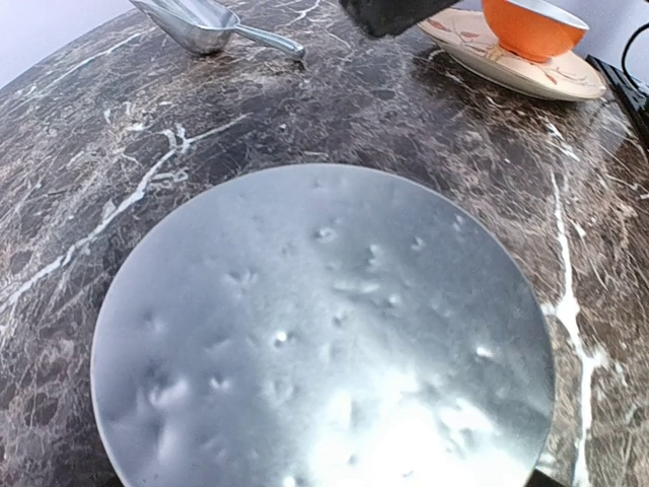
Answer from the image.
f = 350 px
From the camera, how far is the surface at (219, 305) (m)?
It's 0.056 m away.
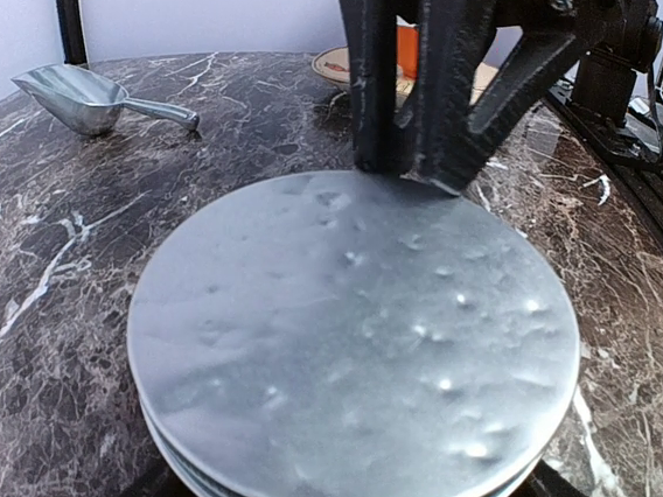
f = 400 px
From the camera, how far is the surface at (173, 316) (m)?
It's 0.062 m away.
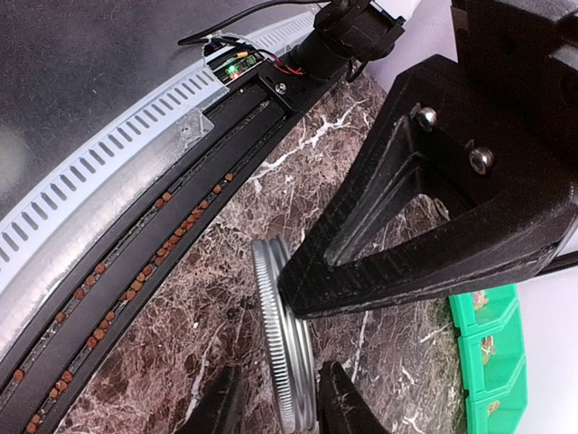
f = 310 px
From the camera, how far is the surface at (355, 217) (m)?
It's 0.084 m away.
